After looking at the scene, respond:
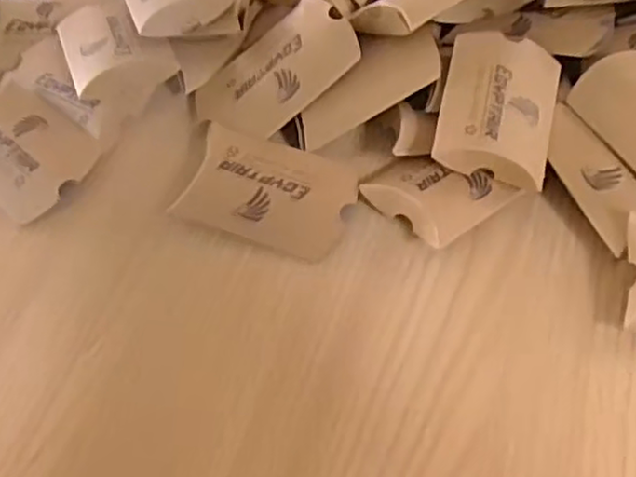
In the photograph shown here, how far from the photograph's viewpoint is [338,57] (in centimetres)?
36.9

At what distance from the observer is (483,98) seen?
347 mm

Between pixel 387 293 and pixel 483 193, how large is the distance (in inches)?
2.76

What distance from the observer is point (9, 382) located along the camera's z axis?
311 mm

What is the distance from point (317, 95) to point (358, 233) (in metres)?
0.082

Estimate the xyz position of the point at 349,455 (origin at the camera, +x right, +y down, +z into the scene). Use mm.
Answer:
(13, 91, 288)

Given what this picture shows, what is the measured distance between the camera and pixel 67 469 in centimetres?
29.0

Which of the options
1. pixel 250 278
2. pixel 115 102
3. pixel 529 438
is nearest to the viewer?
pixel 529 438

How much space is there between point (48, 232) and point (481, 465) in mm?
238

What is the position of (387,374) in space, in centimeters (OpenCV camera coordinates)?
(3.1, 6.1, 30.7)

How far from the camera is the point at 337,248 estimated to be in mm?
339

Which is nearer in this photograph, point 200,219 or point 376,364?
point 376,364

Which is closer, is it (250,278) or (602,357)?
(602,357)

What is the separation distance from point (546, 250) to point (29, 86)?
0.984ft

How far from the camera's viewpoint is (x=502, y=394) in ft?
0.985

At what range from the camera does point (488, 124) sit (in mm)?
341

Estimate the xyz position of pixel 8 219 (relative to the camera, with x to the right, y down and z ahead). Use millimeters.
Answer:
(-160, -10, 355)

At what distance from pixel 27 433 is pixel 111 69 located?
197 mm

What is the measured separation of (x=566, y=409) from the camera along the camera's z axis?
29.5cm

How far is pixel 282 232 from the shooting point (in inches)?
13.46

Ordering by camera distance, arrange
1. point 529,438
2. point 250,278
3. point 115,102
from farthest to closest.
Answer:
point 115,102 → point 250,278 → point 529,438

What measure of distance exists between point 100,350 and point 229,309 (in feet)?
0.206

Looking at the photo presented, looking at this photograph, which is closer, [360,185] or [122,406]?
[122,406]
